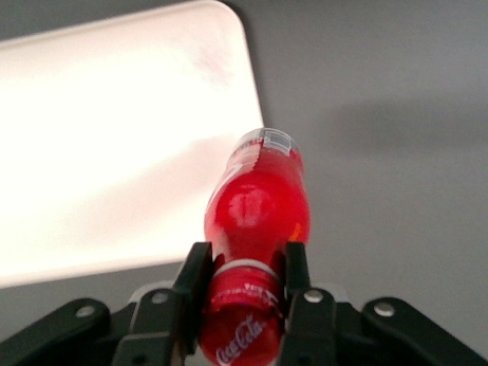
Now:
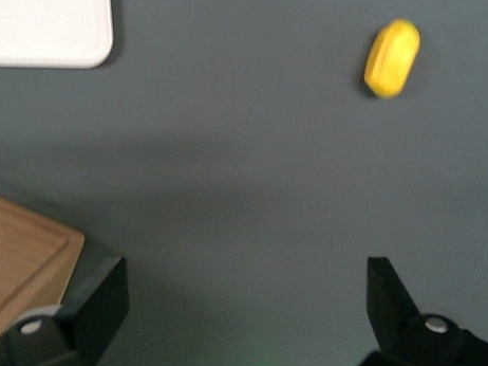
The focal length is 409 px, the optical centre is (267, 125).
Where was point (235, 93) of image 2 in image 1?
[410, 240]
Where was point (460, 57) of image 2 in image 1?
out of view
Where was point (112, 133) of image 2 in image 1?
hidden
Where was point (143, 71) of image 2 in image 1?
[312, 237]
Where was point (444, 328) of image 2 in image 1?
on the gripper
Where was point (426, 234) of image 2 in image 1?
out of view
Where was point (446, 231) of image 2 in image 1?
out of view
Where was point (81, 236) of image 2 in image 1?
out of view
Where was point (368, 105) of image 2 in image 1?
out of view
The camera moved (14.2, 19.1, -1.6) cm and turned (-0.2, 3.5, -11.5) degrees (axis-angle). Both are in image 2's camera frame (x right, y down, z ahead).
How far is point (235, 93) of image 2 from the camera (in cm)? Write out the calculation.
Same point in image 1: (410, 240)
Lens distortion: small
Without the rotation = (410, 240) rotated by (0.2, -3.5, 11.5) degrees = (358, 260)
Parallax in y = 260 - 93 = 167 px
Pixels from centre = 260 - 125 = 135 px
Depth = (focal length · move down - pixels from centre · move ahead) / parallax = (409 · 19.1 - 135 · (-1.6)) / 167 = (7811.9 - (-216)) / 167 = 8027.9 / 167 = 48.1 cm
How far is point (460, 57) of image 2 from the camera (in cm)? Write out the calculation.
Same point in image 1: out of view, so can't triangulate
Estimated depth ≈ 46.6 cm
